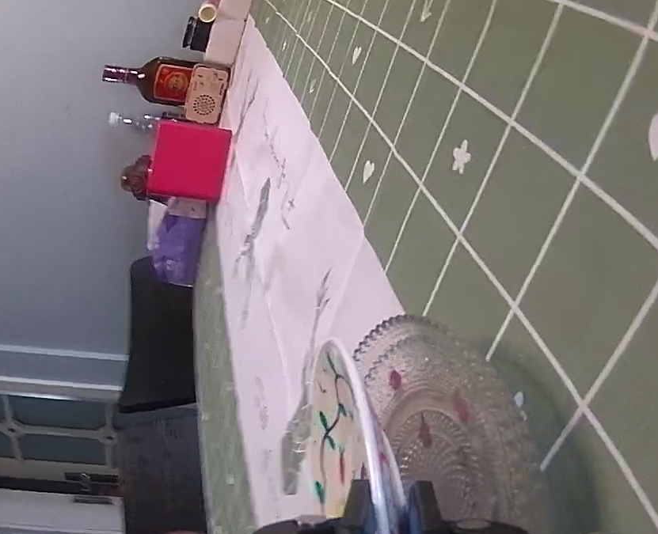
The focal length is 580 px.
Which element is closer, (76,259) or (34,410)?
(76,259)

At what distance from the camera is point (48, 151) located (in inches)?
47.30

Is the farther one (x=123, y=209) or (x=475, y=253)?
(x=123, y=209)

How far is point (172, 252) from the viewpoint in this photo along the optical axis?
1.072m

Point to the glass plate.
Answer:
(458, 422)

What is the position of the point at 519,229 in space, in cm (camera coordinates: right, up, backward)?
(6.4, 1.4, -19.5)

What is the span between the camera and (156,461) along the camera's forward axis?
820 millimetres

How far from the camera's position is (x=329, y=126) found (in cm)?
42.5

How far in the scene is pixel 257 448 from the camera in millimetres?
505

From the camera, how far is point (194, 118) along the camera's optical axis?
1.142 metres

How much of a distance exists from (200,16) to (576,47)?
1.014 meters

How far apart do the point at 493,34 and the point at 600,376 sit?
151mm

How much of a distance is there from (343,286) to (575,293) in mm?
198

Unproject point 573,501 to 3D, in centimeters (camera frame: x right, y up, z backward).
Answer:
(6.8, -6.5, -14.6)

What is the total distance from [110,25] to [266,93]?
0.623 metres

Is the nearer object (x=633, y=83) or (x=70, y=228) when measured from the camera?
(x=633, y=83)

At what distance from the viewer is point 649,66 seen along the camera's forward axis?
14.4cm

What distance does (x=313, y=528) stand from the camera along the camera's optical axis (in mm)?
93
